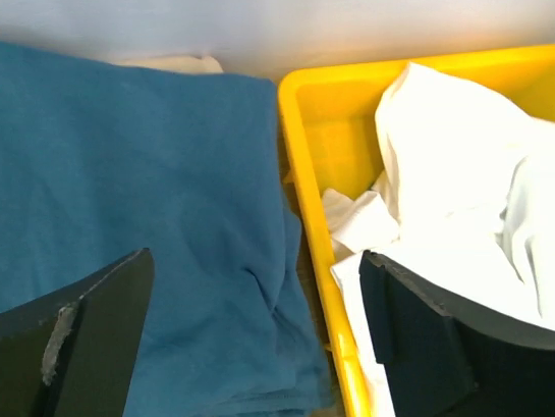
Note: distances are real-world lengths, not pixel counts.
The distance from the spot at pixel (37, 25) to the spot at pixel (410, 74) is 23.9 cm.
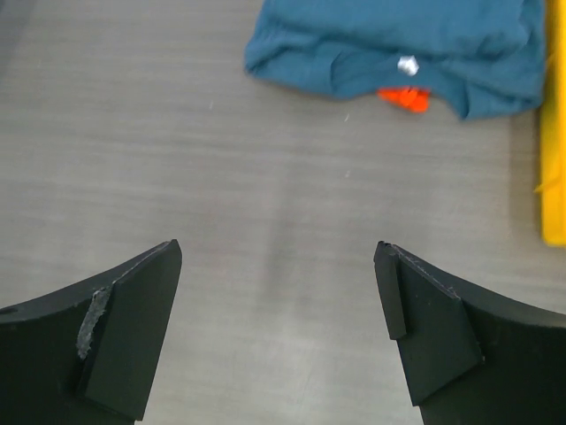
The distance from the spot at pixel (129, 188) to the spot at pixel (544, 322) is 39.5 cm.
